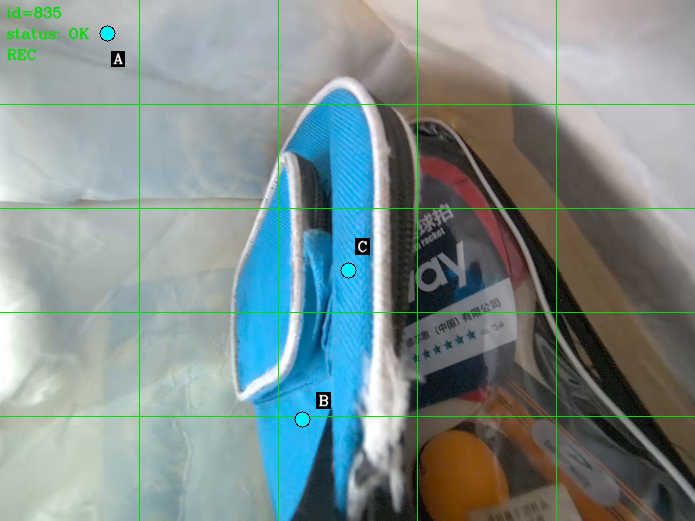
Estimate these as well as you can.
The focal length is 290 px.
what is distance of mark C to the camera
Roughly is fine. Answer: That's 74 mm.
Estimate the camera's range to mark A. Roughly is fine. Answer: Somewhere near 99 mm.
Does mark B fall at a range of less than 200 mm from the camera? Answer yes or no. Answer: Yes
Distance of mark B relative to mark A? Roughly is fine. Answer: ~149 mm
